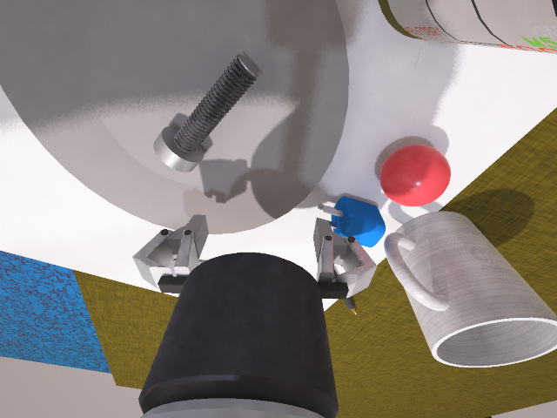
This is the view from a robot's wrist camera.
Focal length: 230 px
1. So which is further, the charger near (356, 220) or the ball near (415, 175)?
charger
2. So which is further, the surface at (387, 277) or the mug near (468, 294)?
surface at (387, 277)
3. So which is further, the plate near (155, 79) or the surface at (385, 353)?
surface at (385, 353)
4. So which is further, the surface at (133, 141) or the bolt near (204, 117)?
surface at (133, 141)
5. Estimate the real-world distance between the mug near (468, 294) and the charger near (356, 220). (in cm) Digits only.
8.3
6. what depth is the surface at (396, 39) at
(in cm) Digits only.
13.4
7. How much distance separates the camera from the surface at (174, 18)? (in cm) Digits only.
13.0
